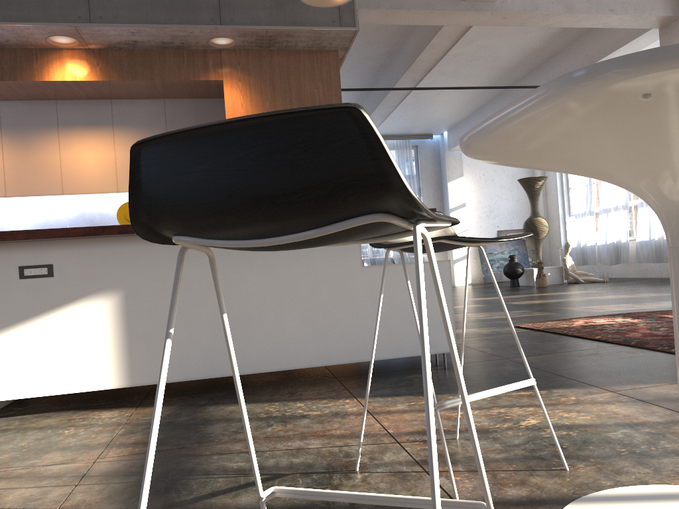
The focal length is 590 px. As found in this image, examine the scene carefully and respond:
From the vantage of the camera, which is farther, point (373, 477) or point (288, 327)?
point (288, 327)

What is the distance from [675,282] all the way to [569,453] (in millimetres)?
852

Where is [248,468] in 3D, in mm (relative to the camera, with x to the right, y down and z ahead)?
(-392, 682, 1985)

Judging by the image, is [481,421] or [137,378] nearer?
[481,421]

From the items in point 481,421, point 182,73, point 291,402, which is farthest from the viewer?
point 182,73

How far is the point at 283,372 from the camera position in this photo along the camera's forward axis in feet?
12.7

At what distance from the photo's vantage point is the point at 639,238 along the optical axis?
472 inches

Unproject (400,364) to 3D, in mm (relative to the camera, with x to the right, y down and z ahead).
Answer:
(233, 636, 3830)

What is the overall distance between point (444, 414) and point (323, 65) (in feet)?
13.0

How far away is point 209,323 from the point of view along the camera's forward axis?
321 centimetres

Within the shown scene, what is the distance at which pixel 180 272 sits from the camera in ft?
2.70

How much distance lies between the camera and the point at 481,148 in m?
1.34

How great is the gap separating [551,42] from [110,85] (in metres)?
6.84

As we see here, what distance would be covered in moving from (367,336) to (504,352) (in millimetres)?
1150

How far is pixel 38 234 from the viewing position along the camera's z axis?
293 cm

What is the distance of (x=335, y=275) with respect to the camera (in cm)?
336

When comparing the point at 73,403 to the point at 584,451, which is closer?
the point at 584,451

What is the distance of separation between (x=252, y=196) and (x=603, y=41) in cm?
932

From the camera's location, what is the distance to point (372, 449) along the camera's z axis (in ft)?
6.87

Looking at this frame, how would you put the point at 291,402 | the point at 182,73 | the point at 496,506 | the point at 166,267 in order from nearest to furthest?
the point at 496,506 → the point at 291,402 → the point at 166,267 → the point at 182,73

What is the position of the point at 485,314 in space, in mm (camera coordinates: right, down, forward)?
(1415, 551, 6854)

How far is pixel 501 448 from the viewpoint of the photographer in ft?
6.58

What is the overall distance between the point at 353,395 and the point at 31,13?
12.9ft
